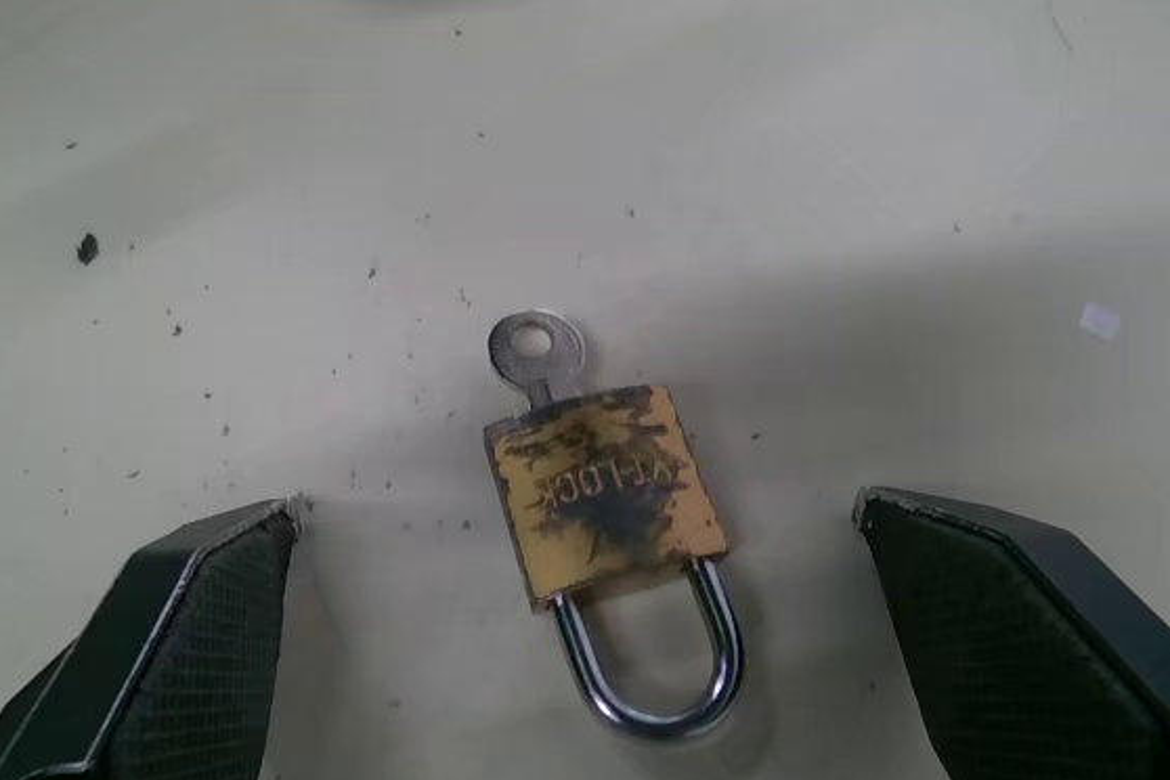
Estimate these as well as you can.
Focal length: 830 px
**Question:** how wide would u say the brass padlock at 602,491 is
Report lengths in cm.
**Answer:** approx. 2.2cm

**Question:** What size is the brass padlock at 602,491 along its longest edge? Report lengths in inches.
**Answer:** approx. 2.2in

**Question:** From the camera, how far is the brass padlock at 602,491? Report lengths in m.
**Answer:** approx. 0.095m

